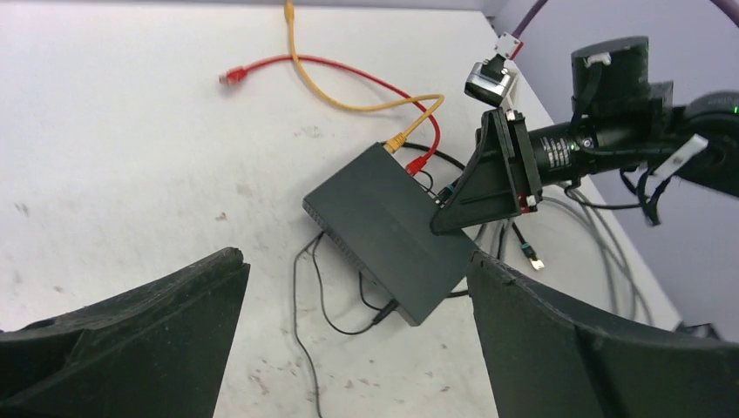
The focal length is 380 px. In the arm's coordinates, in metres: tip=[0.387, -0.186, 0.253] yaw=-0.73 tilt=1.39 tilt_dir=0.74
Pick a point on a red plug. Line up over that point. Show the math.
Red plug: pixel (416, 163)
Where the gripper would land: (242, 340)
Error right in the picture: about 0.159 m
Error up in the picture: about 0.206 m
Picture right, in the arm's axes = (cos(yaw), sin(yaw)) = (cos(-0.73), sin(-0.73)) = (0.745, -0.667)
Picture up, in the arm's axes = (-sin(yaw), cos(yaw)) = (0.667, 0.745)
Move = error right * picture right + error up * picture up = 0.159 * (0.745, -0.667) + 0.206 * (0.667, 0.745) = (0.256, 0.047) m
Target = tip + move = (0.387, -0.186) + (0.256, 0.047) = (0.643, -0.139) m
Length of the move = sqrt(0.256^2 + 0.047^2) = 0.260 m
Lined up to begin with (within 0.02 m)? 0.260 >= 0.02, so no
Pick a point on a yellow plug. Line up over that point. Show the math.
Yellow plug: pixel (396, 139)
Where the gripper would land: (242, 340)
Error right in the picture: about 0.126 m
Error up in the picture: about 0.222 m
Picture right, in the arm's axes = (cos(yaw), sin(yaw)) = (cos(-0.73), sin(-0.73)) = (0.745, -0.667)
Picture up, in the arm's axes = (-sin(yaw), cos(yaw)) = (0.667, 0.745)
Move = error right * picture right + error up * picture up = 0.126 * (0.745, -0.667) + 0.222 * (0.667, 0.745) = (0.242, 0.081) m
Target = tip + move = (0.387, -0.186) + (0.242, 0.081) = (0.629, -0.105) m
Length of the move = sqrt(0.242^2 + 0.081^2) = 0.255 m
Lined up to begin with (within 0.02 m)? 0.255 >= 0.02, so no
